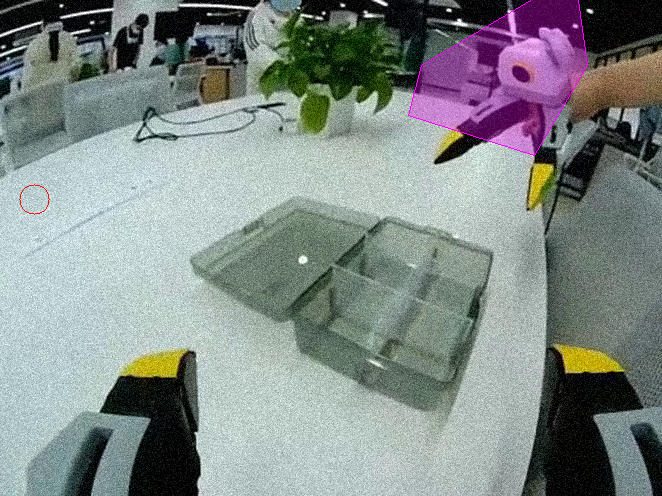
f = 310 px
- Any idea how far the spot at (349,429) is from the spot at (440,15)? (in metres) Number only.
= 5.92
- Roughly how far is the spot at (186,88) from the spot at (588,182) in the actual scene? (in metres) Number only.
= 3.91
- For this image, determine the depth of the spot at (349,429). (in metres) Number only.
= 0.18
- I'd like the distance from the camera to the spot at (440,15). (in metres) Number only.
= 3.99
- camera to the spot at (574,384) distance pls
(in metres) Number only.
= 0.06
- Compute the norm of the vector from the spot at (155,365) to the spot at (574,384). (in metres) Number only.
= 0.13
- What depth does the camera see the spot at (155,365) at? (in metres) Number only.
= 0.09
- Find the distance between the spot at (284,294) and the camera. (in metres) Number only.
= 0.24
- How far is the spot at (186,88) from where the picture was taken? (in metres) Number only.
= 2.35
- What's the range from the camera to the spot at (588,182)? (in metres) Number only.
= 2.13
